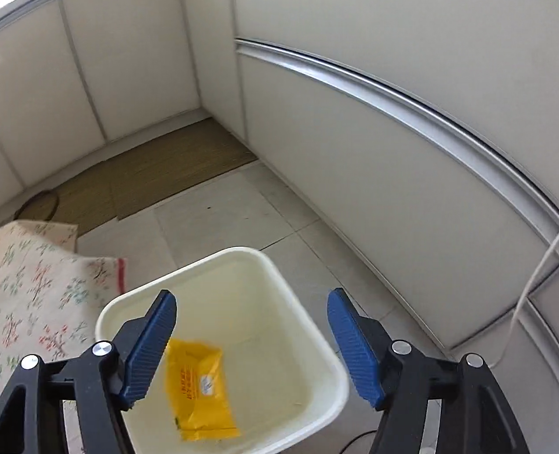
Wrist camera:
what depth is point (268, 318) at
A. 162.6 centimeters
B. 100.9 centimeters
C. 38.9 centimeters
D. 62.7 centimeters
C
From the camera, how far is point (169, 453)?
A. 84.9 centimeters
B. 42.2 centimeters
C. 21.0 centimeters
C
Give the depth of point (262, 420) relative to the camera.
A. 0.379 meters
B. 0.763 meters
A
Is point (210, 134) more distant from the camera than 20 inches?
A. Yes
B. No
A
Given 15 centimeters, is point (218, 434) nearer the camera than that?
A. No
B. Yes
A
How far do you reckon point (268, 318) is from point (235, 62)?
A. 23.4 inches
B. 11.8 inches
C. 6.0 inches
A
